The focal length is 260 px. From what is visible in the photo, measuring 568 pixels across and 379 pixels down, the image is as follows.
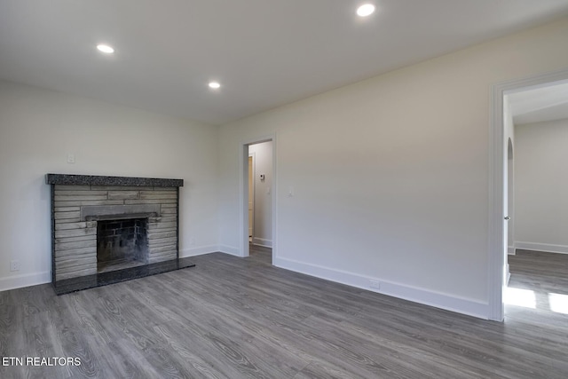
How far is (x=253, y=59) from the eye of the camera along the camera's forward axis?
2.72 metres

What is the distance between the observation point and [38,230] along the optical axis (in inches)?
136

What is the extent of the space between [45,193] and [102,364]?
2.82 metres

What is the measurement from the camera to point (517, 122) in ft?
18.2

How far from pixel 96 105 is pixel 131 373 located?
3.76 m

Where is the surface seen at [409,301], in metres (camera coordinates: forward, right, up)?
(2.82, 1.35, -1.20)

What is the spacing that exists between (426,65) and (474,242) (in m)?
1.84

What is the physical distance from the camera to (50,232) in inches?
139

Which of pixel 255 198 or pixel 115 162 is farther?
pixel 255 198

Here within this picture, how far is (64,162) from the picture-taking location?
12.0 feet

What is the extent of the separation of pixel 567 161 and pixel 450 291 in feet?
16.1

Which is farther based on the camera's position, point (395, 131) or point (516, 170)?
point (516, 170)

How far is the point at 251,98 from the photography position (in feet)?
12.6

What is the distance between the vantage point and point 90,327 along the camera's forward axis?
2.31 meters

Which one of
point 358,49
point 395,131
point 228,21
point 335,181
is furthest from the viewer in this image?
point 335,181

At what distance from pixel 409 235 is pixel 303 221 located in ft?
4.93

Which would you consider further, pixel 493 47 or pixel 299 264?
pixel 299 264

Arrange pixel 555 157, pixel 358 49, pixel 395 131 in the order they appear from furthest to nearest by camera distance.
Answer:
pixel 555 157
pixel 395 131
pixel 358 49

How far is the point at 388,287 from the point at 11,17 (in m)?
4.23

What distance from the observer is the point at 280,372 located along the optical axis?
1727 mm

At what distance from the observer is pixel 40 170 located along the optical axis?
3467mm

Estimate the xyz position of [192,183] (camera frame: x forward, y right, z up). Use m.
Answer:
(5.05, -1.76, 0.12)

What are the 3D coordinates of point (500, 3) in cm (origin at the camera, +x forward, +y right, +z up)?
(191, 158, 135)
